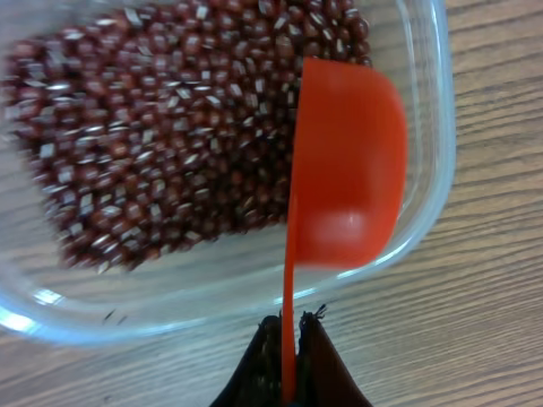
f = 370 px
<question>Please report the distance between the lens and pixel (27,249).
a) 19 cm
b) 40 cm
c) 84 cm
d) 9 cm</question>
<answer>a</answer>
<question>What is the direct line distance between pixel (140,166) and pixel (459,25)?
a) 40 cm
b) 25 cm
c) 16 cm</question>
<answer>c</answer>
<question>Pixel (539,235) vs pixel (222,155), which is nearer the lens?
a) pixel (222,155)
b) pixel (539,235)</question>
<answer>a</answer>
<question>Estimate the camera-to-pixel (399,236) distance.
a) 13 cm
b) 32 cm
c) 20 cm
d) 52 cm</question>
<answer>c</answer>
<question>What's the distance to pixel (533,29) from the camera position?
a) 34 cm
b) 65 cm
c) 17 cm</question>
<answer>c</answer>
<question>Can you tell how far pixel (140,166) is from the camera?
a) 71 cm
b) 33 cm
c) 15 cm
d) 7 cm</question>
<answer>c</answer>
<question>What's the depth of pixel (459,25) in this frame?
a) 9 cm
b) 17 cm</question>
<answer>b</answer>
